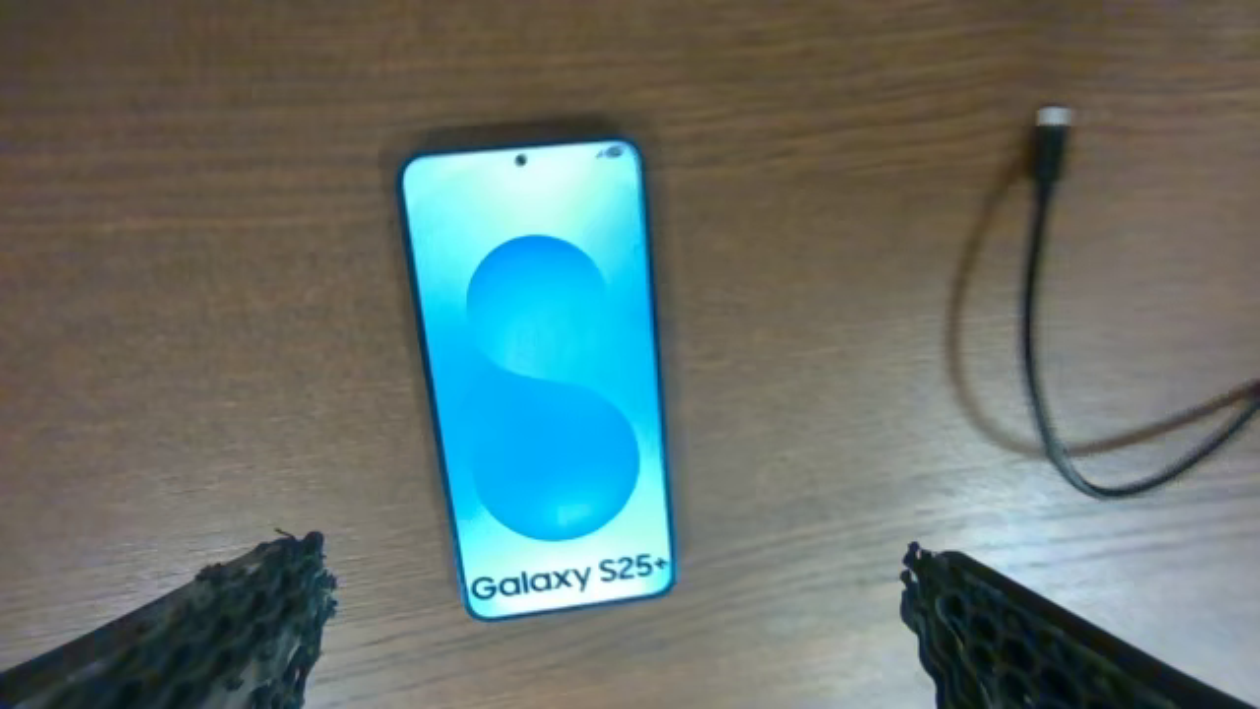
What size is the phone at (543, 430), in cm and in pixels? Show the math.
True size ~ 15.6 cm
Endpoints: (518, 147), (560, 608)
Size in pixels = sqrt((560 - 518)**2 + (608 - 147)**2) = 463 px
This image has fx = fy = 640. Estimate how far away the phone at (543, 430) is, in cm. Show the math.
Depth = focal length * true size / size in pixels = 640 * 15.6 / 463 = 21.6 cm
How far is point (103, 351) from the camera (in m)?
0.197
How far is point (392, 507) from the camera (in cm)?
22.0
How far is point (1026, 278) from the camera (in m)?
0.236
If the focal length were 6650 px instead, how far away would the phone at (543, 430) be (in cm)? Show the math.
Depth = focal length * true size / size in pixels = 6650 * 15.6 / 463 = 224.1 cm
